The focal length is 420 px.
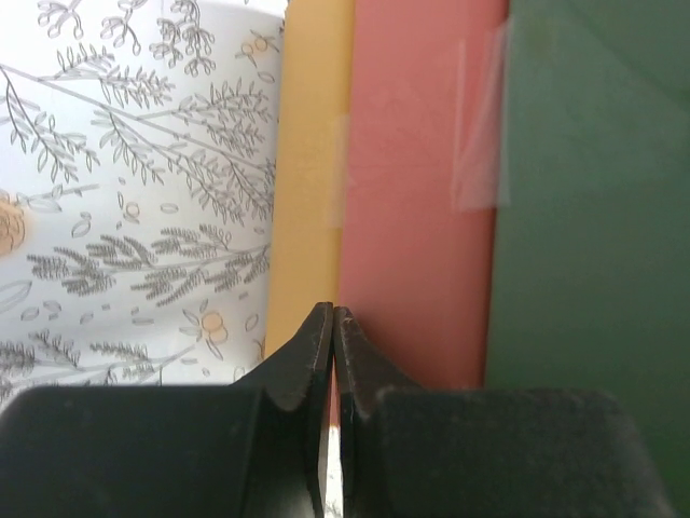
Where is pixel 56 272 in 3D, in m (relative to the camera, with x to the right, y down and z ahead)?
(-0.124, 0.004, 0.186)

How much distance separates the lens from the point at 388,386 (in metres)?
0.079

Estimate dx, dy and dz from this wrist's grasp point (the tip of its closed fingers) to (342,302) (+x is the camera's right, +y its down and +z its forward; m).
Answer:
(0.003, -0.004, -0.003)

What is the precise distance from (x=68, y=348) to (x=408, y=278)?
0.160m

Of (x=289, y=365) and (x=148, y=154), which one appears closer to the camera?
(x=289, y=365)

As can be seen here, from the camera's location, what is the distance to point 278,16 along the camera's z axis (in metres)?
0.234

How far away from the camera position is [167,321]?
209mm

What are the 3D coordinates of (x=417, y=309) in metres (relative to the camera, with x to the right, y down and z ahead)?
(0.023, 0.013, 0.120)

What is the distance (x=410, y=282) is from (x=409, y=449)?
0.305ft

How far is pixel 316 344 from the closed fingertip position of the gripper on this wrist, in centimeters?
4.6

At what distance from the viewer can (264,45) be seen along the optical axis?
230 millimetres

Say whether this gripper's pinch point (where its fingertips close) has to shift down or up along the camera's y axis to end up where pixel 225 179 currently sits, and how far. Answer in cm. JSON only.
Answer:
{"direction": "up", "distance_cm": 6.2}

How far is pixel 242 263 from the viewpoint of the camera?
0.745ft

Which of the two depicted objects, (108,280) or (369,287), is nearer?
(369,287)

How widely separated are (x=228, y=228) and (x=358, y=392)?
0.166m

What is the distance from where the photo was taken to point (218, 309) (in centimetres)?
22.1

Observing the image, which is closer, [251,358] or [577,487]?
[577,487]

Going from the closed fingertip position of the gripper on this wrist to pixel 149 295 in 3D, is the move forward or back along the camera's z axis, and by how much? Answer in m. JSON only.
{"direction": "forward", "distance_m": 0.055}

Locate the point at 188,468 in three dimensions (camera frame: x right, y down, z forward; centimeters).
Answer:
(-1.1, 1.5, 3.0)

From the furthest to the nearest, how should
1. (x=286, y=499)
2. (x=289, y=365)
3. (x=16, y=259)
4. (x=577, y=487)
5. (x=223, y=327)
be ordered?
1. (x=223, y=327)
2. (x=16, y=259)
3. (x=289, y=365)
4. (x=286, y=499)
5. (x=577, y=487)

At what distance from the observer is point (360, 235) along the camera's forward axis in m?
0.139

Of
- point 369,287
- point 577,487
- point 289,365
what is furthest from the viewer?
point 369,287

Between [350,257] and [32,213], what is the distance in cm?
14.3

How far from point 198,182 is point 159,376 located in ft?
0.323

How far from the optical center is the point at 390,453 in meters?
0.031

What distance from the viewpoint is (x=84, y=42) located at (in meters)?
0.189
